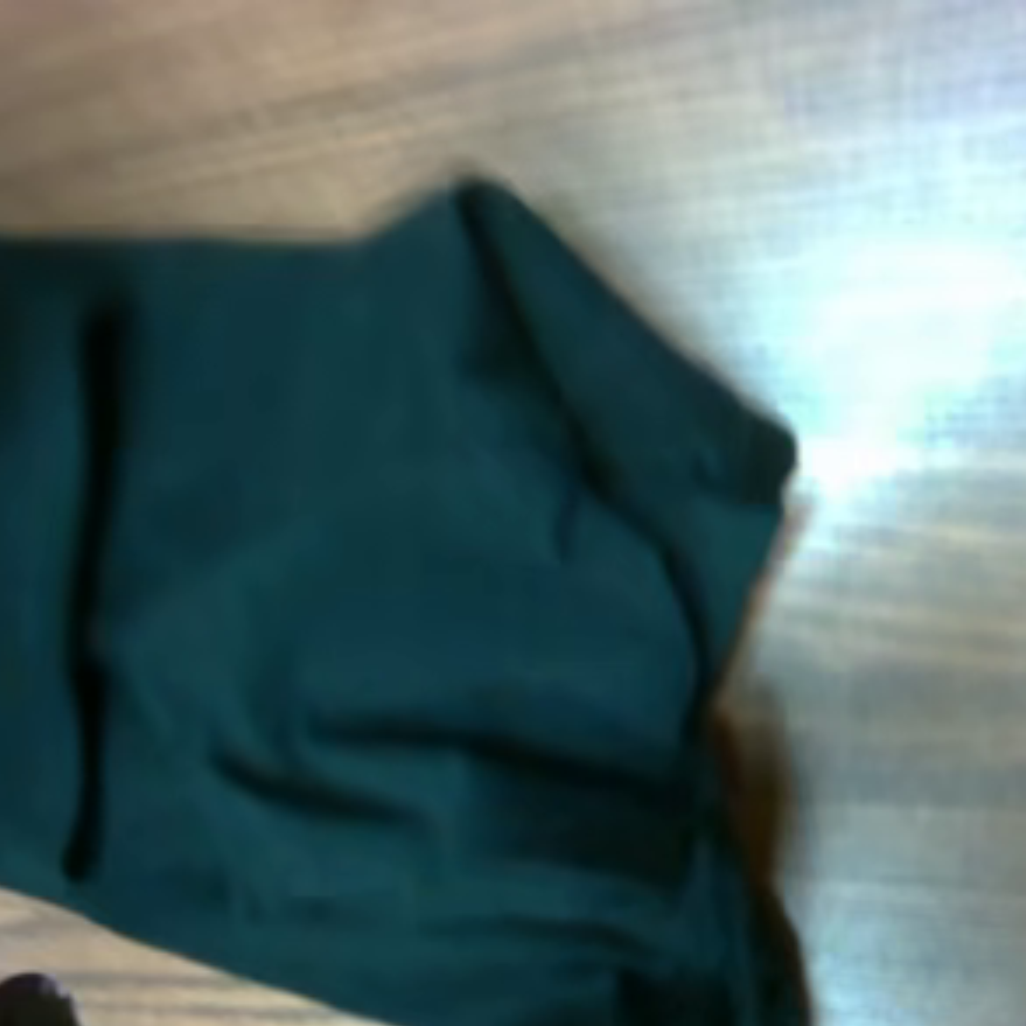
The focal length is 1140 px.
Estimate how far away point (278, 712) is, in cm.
32.2
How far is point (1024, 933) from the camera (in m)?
0.282
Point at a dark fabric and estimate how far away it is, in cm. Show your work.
Location: (253, 537)
Edges: (112, 925), (448, 193)
Size in the image = sqrt((448 - 112)^2 + (925 - 193)^2) = 805 px
Actual size: about 24.7 cm
Depth = focal length * actual size / size in the image = 1140 * 24.7 / 805 = 35.0 cm
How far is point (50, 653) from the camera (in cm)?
35.1
